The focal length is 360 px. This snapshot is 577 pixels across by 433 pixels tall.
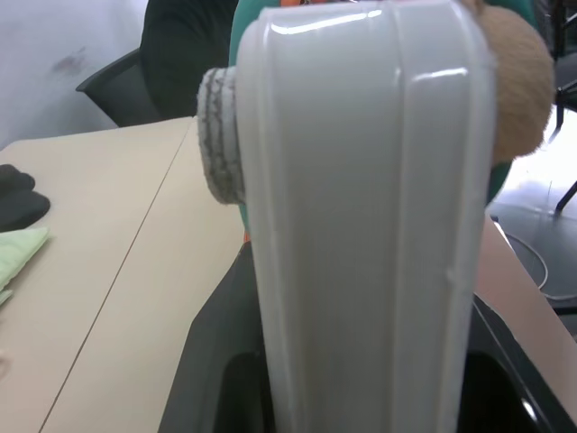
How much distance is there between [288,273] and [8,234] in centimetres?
48.4

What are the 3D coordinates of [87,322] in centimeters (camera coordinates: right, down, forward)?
(-19.7, 10.3, 34.4)

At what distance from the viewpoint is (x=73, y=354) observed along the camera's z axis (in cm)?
31.9

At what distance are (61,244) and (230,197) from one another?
1.516ft

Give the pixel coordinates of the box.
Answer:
(369,226)

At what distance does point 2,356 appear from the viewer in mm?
326

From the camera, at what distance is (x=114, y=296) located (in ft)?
1.196

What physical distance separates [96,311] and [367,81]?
1.243 feet

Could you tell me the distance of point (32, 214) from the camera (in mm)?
480

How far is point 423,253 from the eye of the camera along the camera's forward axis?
6.3 cm

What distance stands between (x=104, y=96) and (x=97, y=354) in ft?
2.328

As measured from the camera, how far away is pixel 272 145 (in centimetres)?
5.8

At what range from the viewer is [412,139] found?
58mm

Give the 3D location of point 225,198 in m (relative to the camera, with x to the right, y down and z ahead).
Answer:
(-0.012, -0.004, 0.067)

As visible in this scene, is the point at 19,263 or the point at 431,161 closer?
the point at 431,161

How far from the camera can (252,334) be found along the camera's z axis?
0.211ft

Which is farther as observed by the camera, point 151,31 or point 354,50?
point 151,31

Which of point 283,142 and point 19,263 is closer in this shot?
point 283,142
